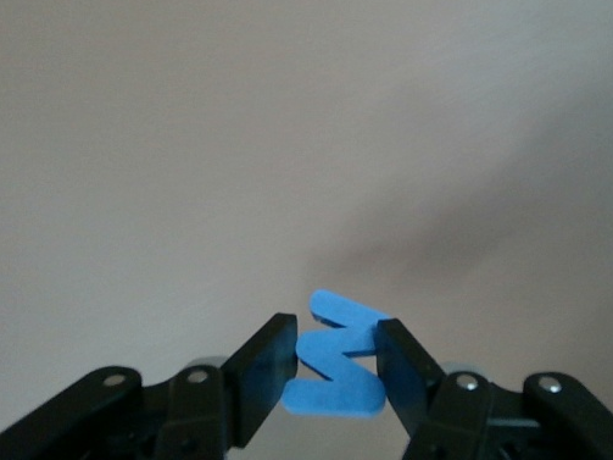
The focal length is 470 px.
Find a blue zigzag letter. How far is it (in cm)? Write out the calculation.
Pixel: (351, 392)
Edges: (329, 414), (359, 304)
Apparent size = √((359 − 329)² + (414 − 304)²) = 114 px
Physical size ≈ 3.4 cm
Distance from the camera = focal length × physical size ÷ apparent size = 470 × 3.4 ÷ 114 = 14.0 cm
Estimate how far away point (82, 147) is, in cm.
23.4
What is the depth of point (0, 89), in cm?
23.7
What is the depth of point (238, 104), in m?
0.238
